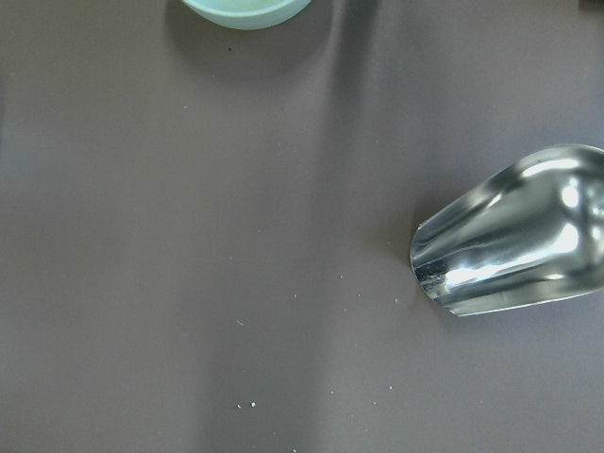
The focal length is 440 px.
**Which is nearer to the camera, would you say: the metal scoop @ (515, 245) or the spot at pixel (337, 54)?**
the metal scoop @ (515, 245)

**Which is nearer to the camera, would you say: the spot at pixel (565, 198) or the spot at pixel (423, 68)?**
the spot at pixel (565, 198)

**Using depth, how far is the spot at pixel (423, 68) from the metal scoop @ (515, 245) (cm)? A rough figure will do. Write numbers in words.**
fifteen centimetres

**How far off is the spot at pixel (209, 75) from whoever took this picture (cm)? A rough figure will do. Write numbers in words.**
thirty-five centimetres

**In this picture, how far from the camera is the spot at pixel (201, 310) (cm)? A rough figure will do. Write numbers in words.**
thirty-three centimetres

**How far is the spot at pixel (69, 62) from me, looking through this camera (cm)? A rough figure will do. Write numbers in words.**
thirty-six centimetres

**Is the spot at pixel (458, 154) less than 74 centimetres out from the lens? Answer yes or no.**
yes

